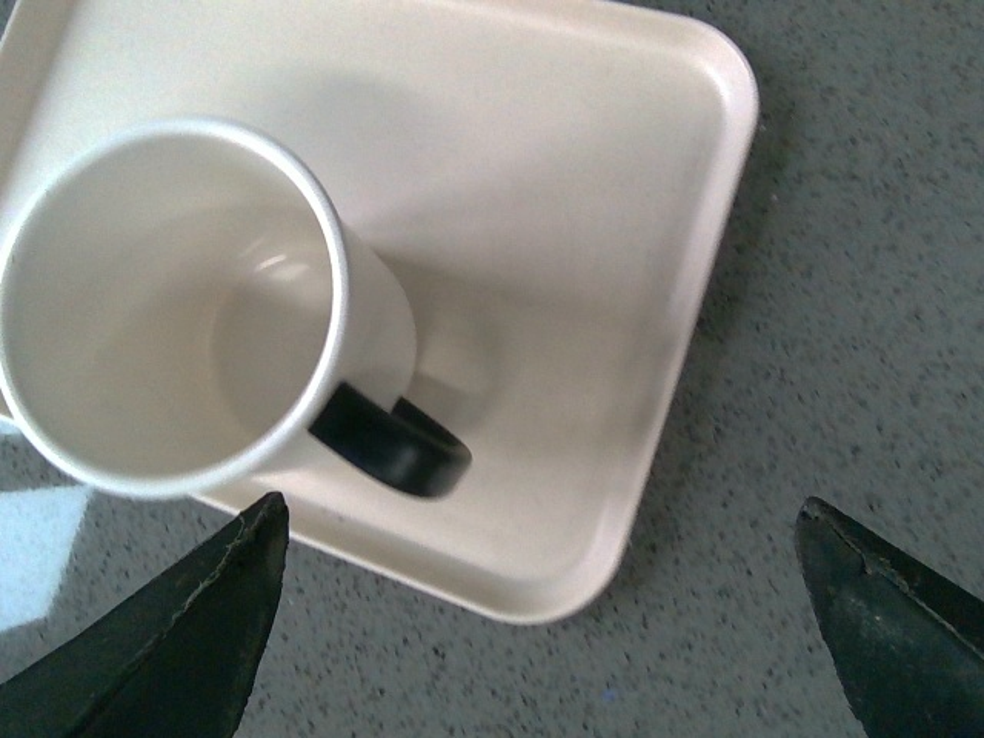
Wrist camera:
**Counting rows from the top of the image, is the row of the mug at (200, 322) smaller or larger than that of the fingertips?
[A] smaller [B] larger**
A

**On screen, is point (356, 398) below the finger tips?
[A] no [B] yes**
A

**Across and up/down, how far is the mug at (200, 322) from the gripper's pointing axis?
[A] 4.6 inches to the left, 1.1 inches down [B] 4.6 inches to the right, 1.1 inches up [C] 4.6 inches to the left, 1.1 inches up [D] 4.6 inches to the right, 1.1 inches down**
A

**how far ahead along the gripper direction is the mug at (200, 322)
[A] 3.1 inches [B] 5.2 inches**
B

